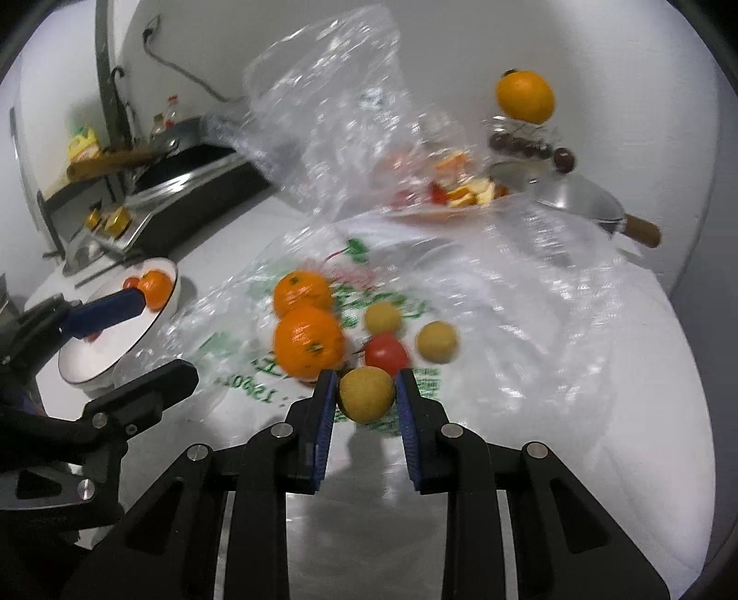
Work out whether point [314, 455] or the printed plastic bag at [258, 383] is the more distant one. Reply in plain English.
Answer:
In this photo, of point [314, 455] and the printed plastic bag at [258, 383], the more distant one is the printed plastic bag at [258, 383].
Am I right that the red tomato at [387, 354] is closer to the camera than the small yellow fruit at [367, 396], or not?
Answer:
No.
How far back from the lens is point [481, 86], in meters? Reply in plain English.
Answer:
From the lens, point [481, 86] is about 0.382m away.
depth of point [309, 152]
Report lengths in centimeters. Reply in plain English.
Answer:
Point [309, 152] appears at a camera distance of 29.5cm.
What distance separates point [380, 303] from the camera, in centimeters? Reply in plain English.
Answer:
From where the picture was taken, point [380, 303] is about 19.4cm away.
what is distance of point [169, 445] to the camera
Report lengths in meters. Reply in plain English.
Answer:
In camera coordinates, point [169, 445] has a depth of 0.137m.
